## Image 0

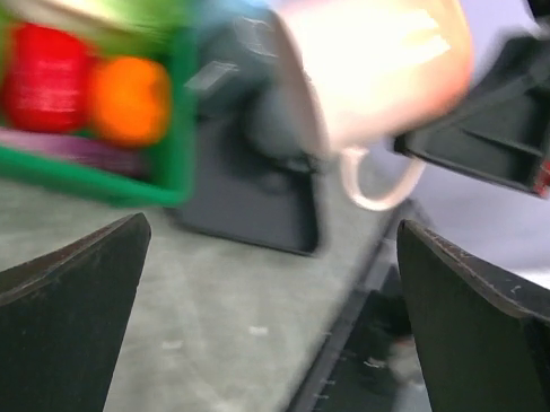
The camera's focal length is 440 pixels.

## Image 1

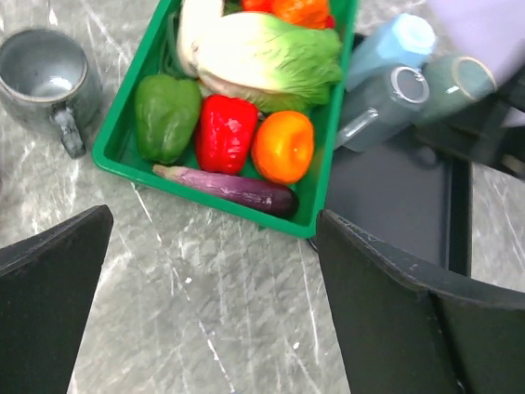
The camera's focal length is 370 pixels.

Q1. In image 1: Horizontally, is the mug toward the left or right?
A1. left

